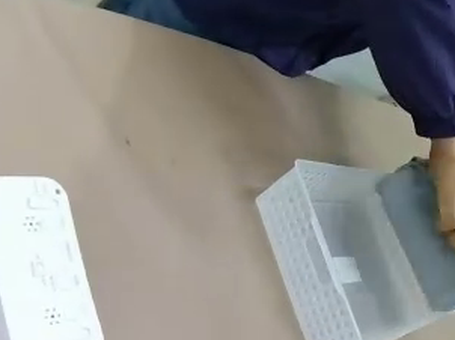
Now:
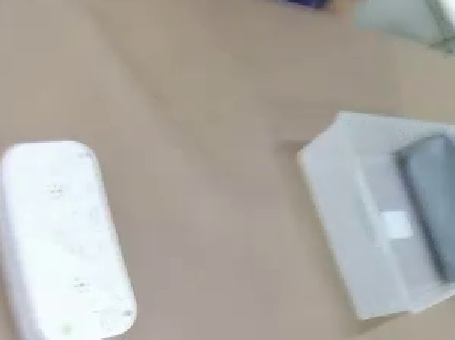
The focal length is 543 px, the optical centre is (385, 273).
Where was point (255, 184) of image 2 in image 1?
[215, 227]
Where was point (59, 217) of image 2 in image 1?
[35, 249]
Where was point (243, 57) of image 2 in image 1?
[204, 104]
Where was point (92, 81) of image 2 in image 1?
[63, 120]
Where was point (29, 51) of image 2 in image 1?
[4, 86]
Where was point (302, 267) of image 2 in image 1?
[259, 308]
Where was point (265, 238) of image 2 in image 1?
[225, 280]
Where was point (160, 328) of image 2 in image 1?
out of view
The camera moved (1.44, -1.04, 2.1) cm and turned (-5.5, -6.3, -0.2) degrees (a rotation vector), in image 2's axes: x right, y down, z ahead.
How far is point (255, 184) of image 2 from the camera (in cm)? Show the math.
In image 1: (215, 227)
Lens distortion: too large to triangulate
Estimated depth ≈ 51.7 cm
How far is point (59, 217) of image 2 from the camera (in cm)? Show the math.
In image 1: (35, 249)
Lens distortion: too large to triangulate
Estimated depth ≈ 30.4 cm
